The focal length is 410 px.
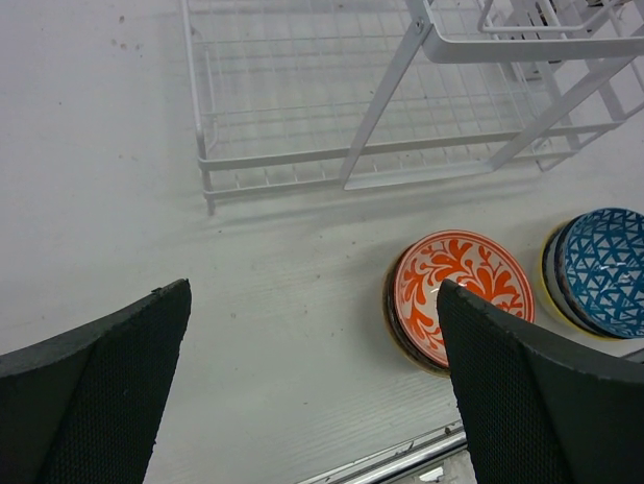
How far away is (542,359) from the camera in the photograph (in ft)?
0.249

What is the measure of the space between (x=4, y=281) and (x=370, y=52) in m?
0.442

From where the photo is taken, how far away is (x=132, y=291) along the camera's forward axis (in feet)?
1.175

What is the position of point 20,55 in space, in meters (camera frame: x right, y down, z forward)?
(-0.301, -0.186, 0.409)

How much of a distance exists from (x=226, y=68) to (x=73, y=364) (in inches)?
16.68

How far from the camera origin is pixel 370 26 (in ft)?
1.650

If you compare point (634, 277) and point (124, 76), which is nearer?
point (634, 277)

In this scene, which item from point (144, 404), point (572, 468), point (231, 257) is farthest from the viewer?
point (231, 257)

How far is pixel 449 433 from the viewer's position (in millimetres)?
366

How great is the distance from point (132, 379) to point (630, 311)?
43.7cm

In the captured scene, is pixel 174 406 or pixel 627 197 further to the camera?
pixel 627 197

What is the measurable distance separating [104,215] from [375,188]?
0.265 metres

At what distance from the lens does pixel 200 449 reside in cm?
33.0

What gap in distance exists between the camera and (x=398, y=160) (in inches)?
17.59

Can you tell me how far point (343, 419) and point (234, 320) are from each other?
0.129 metres

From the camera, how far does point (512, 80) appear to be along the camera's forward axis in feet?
1.702

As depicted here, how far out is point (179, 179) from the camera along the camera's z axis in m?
0.397

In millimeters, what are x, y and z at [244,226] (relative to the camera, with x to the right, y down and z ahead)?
(-75, -14, 394)

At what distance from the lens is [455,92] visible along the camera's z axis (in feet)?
1.623

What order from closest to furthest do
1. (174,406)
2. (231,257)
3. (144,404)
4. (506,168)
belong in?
1. (144,404)
2. (174,406)
3. (231,257)
4. (506,168)

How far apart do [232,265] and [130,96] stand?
0.207 meters

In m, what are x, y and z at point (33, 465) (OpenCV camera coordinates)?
(-0.053, 0.041, 0.075)

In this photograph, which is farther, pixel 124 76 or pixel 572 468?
pixel 124 76
